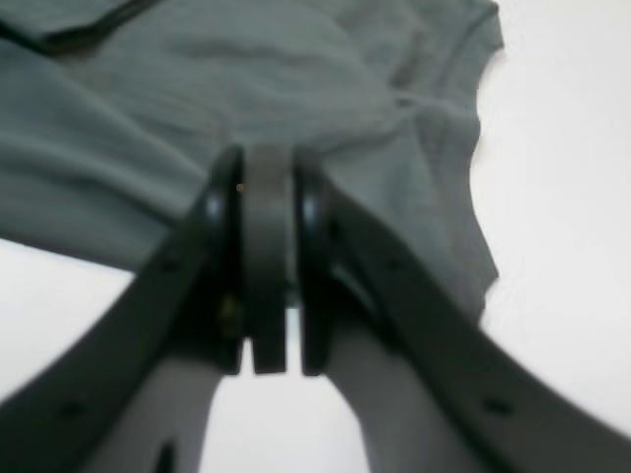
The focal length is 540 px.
I'd like to know the distance between the spot at pixel (x=338, y=217) and the spot at pixel (x=570, y=168).
(1) 0.23 meters
(2) 0.42 meters
(3) 0.13 meters
(4) 0.76 meters
(1) 0.23 meters
For this image, is the camera closer to the spot at pixel (x=189, y=272) or not, when compared with the spot at pixel (x=131, y=13)?
(1) No
(2) Yes
(2) Yes
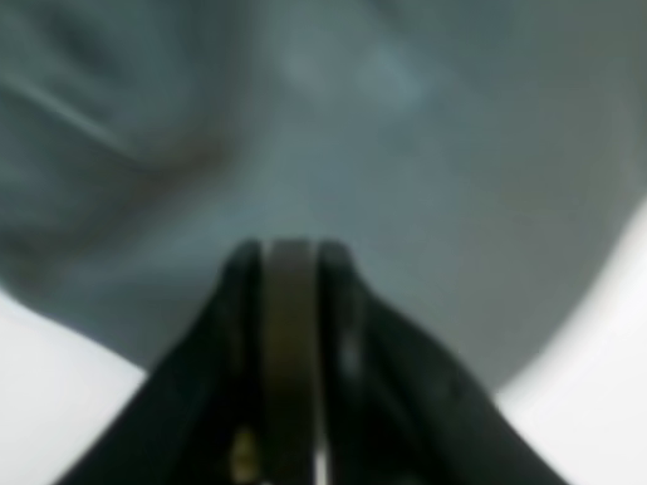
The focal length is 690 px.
I'd like to know the distance between the spot at pixel (x=593, y=383) and the spot at pixel (x=626, y=74).
(1) 0.03 meters
(2) 0.07 meters
(3) 0.13 meters
(3) 0.13 meters
For this image, is the camera closer to the spot at pixel (x=401, y=150) or not, when compared with the spot at pixel (x=593, y=383)?
(1) Yes
(2) No
(1) Yes
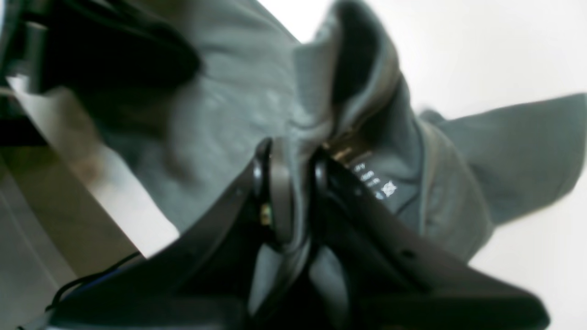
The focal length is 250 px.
I'd like to know the distance between the spot at pixel (x=466, y=84) and the spot at pixel (x=47, y=233).
(1) 1.60 meters
(2) 2.41 meters
(1) 1.60 meters
For this image, is the camera closer to the spot at pixel (x=582, y=145) or not, when compared with the spot at pixel (x=526, y=237)?
(1) Yes
(2) No
(1) Yes
